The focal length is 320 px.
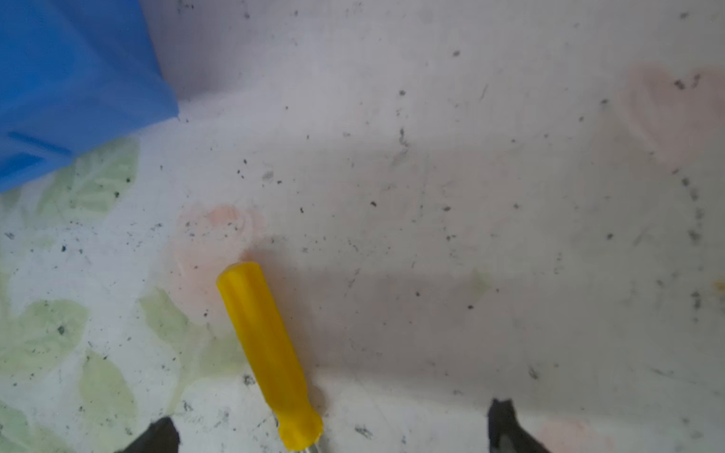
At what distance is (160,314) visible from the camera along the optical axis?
0.124 metres

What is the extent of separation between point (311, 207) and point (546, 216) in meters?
0.086

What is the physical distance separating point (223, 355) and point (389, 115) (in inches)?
4.36

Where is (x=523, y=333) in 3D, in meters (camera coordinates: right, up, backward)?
(0.060, -0.038, -0.123)

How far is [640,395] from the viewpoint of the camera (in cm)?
12.2

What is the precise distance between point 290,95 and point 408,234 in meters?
0.067

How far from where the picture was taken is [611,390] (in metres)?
0.122

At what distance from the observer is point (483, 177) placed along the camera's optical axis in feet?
0.401

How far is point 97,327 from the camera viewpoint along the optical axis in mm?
124

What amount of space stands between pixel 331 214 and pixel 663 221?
11.7 centimetres

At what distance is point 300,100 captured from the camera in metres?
0.122

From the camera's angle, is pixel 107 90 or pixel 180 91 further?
pixel 180 91

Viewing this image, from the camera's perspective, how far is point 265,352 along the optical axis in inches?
4.30

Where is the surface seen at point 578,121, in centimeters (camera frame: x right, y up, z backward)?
(7.5, 3.4, -12.2)

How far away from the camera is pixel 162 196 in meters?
0.123

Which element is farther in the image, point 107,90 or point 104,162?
point 104,162

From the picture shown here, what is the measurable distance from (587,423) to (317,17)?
174mm

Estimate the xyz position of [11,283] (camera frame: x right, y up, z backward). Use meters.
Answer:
(-0.154, -0.023, -0.124)

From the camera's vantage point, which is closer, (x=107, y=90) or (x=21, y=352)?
(x=107, y=90)

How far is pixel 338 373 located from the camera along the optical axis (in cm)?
12.4
